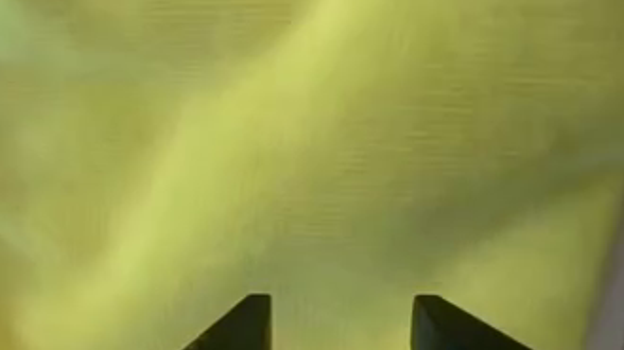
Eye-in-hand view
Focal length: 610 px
If I'm looking through this camera, how far away is the spot at pixel (352, 52)? Round it. Tell me briefly. I'd estimate 13 centimeters.
What's the camera depth reading for the spot at pixel (314, 65)? Round it. Tell me briefly. That's 13 centimeters.
How far is the spot at pixel (252, 288) from me, looking through this camera? Round it. Tell me briefly. Its depth is about 15 centimeters.
Let me check the distance from the spot at pixel (292, 74) to the spot at pixel (462, 279). Round it. Tell me briefly. Roughly 6 centimeters.
Camera-to-spot at pixel (462, 279) range? Round it. Tell me briefly. The spot at pixel (462, 279) sits about 14 centimeters away.
